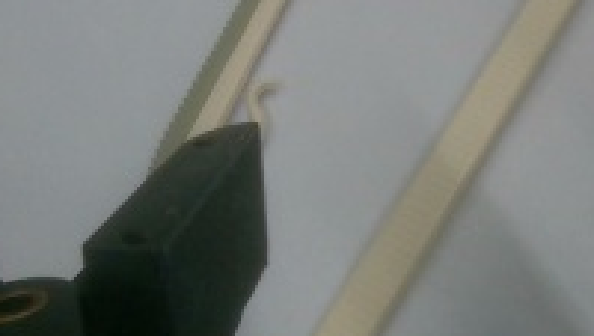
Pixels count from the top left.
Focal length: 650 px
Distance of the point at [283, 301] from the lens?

6.1 in, roughly.

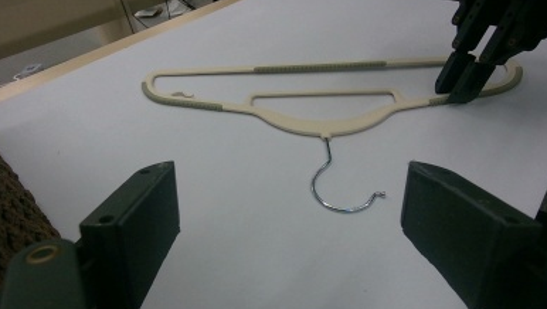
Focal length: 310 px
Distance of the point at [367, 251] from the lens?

7.6 in, roughly.

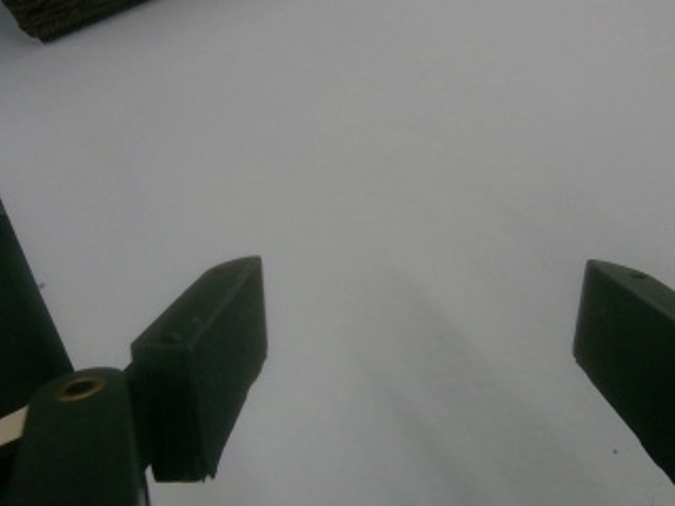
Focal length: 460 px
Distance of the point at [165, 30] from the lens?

13.2 in, roughly.

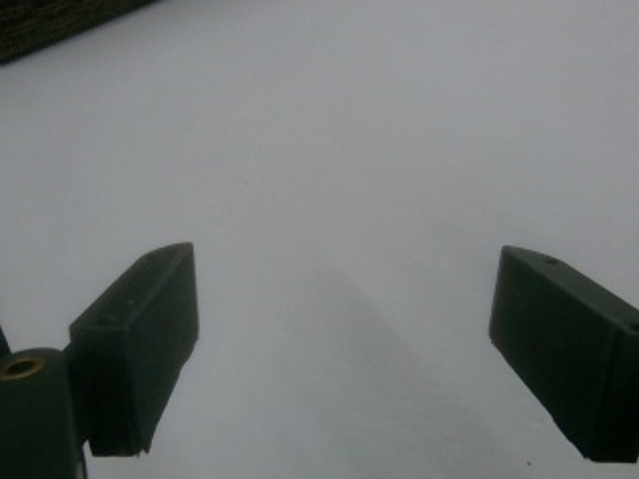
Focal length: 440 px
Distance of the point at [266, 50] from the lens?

12.8 in, roughly.

